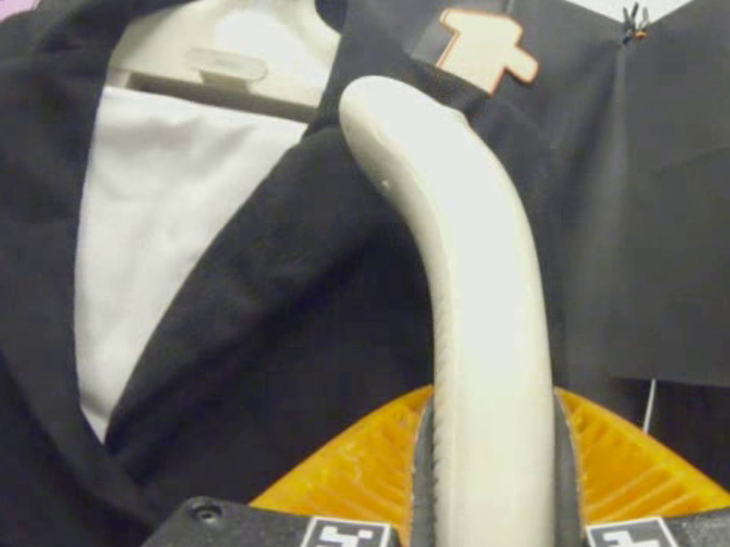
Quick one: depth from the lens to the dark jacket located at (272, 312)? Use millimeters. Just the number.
186
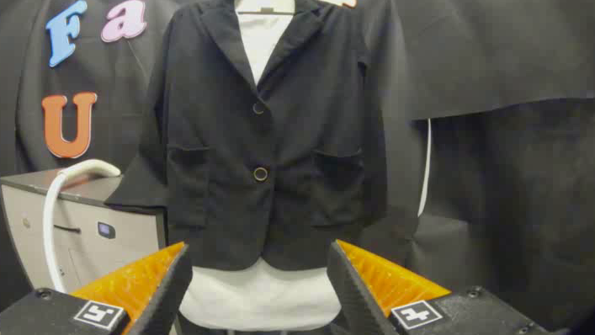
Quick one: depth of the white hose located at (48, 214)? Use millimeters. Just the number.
328
